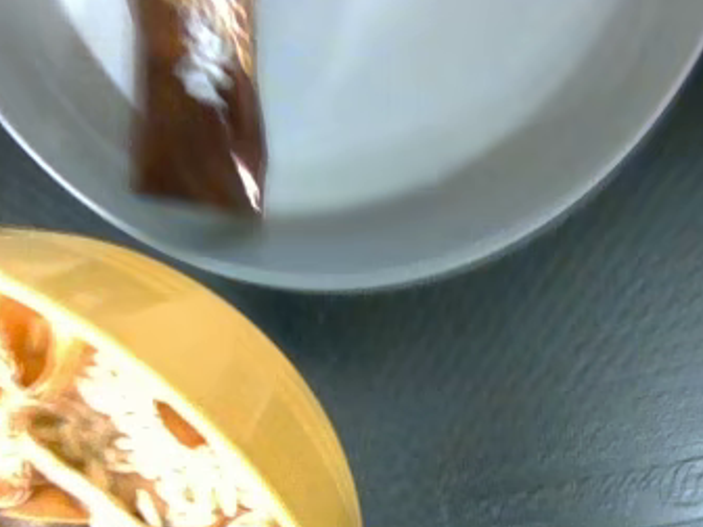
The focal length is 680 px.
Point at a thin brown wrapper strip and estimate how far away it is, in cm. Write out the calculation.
Pixel: (195, 145)
Endpoints: (138, 104), (257, 102)
Apparent size = sqrt((257 - 138)^2 + (104 - 102)^2) = 119 px
True size ≈ 2.7 cm
Depth = focal length * true size / apparent size = 680 * 2.7 / 119 = 15.4 cm
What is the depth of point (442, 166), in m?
0.17
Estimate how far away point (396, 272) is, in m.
0.17
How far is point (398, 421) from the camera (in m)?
0.20
